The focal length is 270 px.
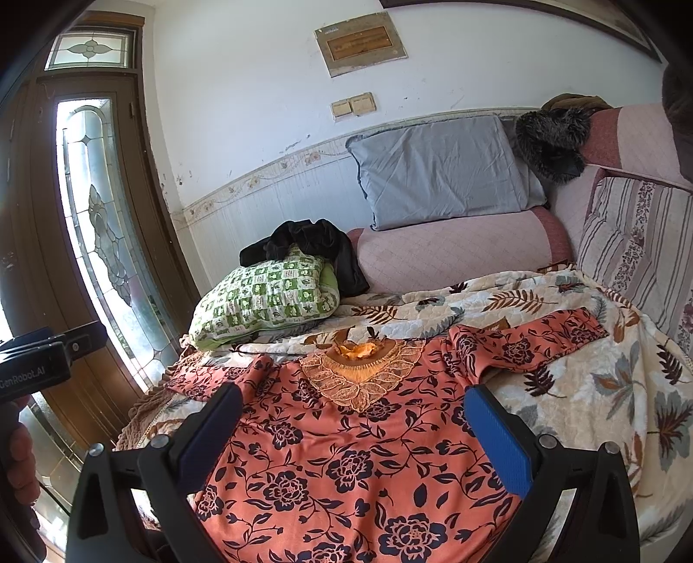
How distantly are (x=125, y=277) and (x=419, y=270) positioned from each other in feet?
3.951

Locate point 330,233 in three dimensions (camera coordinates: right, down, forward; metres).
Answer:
(-0.069, -0.234, 0.844)

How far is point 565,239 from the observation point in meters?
0.644

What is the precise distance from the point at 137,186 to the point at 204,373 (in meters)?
1.026

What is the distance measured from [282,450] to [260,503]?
0.347 ft

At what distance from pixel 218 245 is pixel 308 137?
0.705 m

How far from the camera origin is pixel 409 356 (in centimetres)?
54.9

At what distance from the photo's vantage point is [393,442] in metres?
0.351

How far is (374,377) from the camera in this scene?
0.518 metres

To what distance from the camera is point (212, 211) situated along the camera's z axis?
115.3 centimetres

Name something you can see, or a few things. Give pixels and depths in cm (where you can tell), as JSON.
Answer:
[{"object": "grey pillow", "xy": [442, 168], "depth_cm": 77.2}, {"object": "pink bolster", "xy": [454, 255], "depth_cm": 74.2}, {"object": "leaf-print blanket", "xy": [607, 381]}, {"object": "striped cushion", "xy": [642, 242]}, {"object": "dress", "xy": [346, 455], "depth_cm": 35.3}]

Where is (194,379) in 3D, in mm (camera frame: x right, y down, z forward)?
(-461, 216, 663)

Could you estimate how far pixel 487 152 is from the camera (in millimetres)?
717

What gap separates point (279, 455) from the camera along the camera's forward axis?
1.245 ft

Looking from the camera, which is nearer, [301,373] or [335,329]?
[301,373]

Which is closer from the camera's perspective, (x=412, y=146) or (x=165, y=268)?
(x=412, y=146)

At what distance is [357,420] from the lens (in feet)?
1.350

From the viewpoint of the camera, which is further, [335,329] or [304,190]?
[304,190]
